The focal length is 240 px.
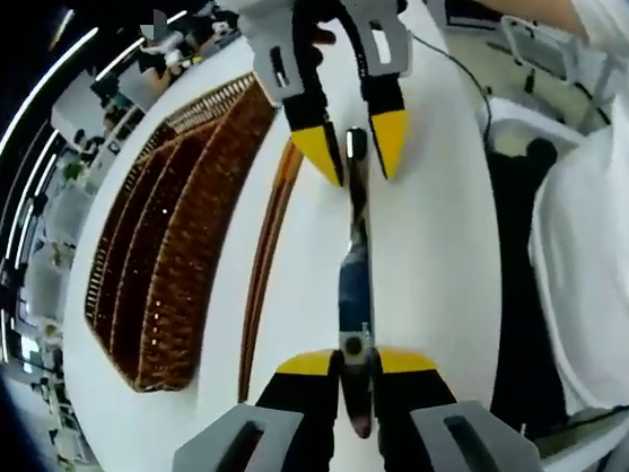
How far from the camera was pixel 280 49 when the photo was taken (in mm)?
103

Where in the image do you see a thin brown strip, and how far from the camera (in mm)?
(264,252), 169 mm

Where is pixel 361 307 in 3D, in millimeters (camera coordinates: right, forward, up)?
(25, 125, -39)

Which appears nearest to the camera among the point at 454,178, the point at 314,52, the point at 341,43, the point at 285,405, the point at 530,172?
the point at 285,405

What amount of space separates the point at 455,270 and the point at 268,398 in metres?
0.114

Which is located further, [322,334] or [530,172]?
[530,172]

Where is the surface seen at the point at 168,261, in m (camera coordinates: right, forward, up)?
(-0.107, 0.151, -0.017)

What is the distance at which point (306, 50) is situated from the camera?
0.111m

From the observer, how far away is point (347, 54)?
28.0 cm

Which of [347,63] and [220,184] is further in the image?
[347,63]

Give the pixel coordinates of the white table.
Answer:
(431,274)

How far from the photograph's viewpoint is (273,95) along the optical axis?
12.1cm

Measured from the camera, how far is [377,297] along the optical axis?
12.7cm

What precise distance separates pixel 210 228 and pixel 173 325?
0.276ft

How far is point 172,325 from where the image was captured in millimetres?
148

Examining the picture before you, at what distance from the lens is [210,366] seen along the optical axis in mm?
150

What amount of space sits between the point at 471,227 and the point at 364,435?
0.137m

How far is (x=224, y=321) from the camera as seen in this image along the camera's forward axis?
0.161 meters

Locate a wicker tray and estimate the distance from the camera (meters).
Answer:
(166, 264), 0.149 meters

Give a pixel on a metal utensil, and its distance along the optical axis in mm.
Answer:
[355,274], 134 mm

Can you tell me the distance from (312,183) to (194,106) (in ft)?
0.894
